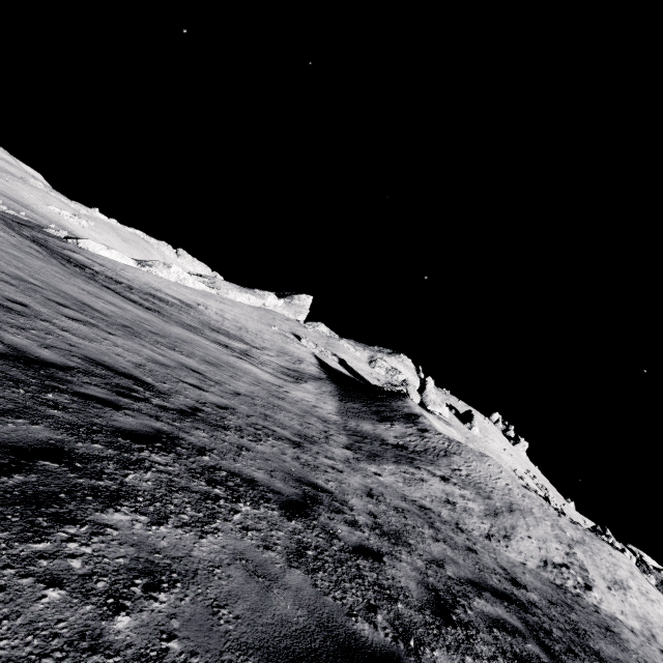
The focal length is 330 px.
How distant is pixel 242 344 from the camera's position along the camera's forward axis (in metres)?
24.8

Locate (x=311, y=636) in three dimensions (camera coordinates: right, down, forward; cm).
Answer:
(-14, 210, 228)

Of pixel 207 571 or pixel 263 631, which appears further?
pixel 207 571

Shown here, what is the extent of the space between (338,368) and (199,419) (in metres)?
31.8

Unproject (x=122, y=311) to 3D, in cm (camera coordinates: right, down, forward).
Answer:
(-794, -77, 1260)

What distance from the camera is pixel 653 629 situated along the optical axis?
11.5m

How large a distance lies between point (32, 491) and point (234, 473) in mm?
2587

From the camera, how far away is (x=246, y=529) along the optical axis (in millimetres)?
3203

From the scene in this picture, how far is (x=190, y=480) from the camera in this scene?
11.6 ft

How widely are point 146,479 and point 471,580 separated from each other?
6238mm

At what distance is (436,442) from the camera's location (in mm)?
18891

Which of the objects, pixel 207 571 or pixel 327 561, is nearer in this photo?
pixel 207 571

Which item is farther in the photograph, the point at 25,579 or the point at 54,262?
the point at 54,262

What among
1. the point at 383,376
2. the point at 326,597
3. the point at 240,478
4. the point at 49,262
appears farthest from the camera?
the point at 383,376

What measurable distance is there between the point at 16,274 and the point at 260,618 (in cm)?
1074

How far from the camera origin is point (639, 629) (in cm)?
1088

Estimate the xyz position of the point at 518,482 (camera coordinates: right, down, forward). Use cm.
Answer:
(1123, 905, 1991)

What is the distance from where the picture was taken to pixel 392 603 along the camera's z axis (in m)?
3.45

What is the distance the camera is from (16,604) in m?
1.44

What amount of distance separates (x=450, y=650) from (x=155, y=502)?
3.10 metres

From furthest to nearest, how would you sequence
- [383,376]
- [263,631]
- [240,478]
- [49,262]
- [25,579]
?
[383,376] → [49,262] → [240,478] → [263,631] → [25,579]

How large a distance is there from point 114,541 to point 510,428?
84.9 metres

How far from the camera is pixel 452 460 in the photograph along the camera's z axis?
57.4 ft
